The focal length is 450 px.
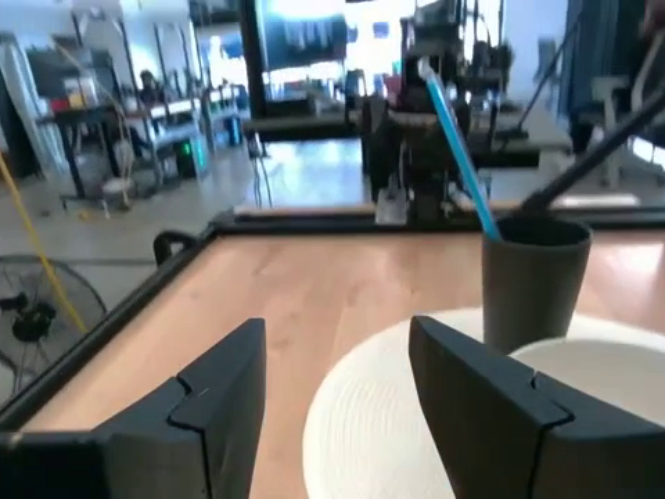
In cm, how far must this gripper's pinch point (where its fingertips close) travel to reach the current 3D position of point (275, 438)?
27.1

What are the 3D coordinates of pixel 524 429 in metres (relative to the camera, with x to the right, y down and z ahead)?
(0.027, 0.025, 0.064)

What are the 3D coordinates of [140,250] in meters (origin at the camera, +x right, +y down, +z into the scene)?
(-1.377, 0.005, 3.104)

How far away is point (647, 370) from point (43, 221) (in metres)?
4.647

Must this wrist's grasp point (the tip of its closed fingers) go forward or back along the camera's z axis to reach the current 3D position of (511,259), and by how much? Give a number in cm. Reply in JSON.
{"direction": "forward", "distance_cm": 23.2}

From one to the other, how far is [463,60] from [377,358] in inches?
15.20

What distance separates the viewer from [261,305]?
546 millimetres

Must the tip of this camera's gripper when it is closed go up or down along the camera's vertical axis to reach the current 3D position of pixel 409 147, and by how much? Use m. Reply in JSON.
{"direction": "up", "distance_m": 0.175}

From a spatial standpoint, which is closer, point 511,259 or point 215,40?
point 511,259

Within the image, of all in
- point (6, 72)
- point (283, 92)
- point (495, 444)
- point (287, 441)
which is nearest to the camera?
point (495, 444)

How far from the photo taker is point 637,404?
32.1cm

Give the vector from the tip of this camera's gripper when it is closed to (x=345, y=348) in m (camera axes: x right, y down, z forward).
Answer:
(0.012, 0.079, 0.344)

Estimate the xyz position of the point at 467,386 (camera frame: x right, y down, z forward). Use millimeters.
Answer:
(23, 24, 80)

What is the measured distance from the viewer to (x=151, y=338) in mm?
486

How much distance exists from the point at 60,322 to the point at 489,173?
1.513 metres

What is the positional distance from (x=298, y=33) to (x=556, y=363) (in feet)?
3.790

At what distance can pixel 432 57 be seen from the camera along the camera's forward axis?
1.744 feet

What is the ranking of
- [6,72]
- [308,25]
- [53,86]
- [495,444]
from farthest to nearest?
[6,72], [53,86], [308,25], [495,444]

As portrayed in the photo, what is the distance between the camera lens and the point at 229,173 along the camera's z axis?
16.670 ft

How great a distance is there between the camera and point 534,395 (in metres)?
0.069

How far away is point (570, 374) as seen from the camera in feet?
1.087

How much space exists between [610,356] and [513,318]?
6.6cm

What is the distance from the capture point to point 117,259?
9.713 ft

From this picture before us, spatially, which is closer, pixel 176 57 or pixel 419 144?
pixel 419 144

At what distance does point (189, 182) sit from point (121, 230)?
4.945 ft

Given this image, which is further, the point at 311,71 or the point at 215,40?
the point at 215,40

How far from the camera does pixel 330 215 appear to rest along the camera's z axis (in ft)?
2.645
